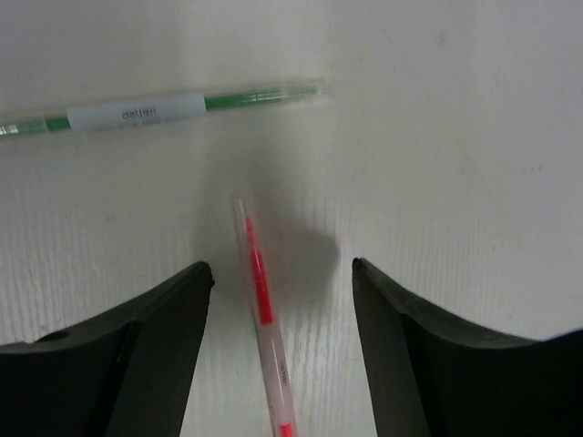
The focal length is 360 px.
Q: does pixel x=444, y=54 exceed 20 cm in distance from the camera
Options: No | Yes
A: No
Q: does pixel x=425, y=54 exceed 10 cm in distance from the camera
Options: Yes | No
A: Yes
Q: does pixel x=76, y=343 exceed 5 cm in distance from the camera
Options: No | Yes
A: Yes
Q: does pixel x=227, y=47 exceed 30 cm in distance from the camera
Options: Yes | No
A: No
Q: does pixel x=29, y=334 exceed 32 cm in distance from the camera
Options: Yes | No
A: No
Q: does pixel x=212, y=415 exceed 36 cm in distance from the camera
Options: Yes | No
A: No
